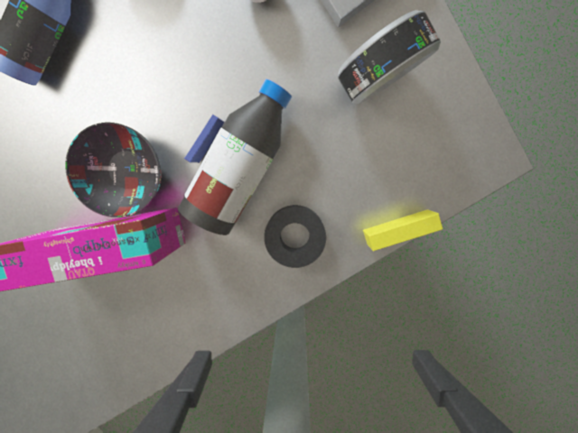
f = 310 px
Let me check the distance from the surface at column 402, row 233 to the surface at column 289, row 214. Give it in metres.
about 0.12 m
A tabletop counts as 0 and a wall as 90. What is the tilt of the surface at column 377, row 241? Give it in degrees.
about 1 degree
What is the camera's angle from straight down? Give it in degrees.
about 9 degrees
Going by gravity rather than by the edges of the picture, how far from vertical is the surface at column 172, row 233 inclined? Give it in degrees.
about 0 degrees
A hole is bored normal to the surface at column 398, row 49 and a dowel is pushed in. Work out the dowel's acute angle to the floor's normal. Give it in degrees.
about 6 degrees
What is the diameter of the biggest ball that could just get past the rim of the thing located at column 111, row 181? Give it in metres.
about 0.09 m
